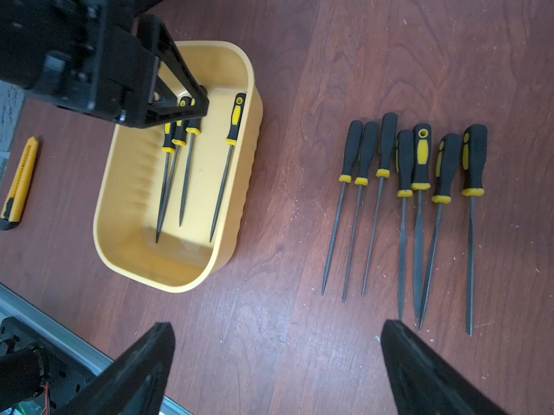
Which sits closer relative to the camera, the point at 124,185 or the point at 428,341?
the point at 428,341

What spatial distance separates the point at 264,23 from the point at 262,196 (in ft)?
0.691

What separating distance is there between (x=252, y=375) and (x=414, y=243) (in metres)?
0.217

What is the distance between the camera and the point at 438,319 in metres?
0.217

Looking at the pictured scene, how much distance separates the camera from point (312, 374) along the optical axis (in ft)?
0.799

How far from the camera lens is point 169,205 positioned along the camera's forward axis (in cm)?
31.0

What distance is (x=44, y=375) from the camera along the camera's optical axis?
0.331m

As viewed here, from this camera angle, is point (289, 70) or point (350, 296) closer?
point (350, 296)

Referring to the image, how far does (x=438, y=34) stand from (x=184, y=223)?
1.151 ft

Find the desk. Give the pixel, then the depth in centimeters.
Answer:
[281, 107], 28.0 centimeters

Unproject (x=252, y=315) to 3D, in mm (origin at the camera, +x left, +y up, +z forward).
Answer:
(28, -114, 267)

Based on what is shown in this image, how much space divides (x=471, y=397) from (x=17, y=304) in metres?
0.578

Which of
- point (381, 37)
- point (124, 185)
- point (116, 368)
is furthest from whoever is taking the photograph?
point (124, 185)

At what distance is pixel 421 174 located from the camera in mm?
221

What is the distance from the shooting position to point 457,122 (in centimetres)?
22.8

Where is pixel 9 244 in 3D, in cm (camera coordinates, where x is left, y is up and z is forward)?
(45.9, -5.9, 40.5)

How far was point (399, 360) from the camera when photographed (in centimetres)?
8.3

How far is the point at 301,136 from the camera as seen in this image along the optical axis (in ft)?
0.886
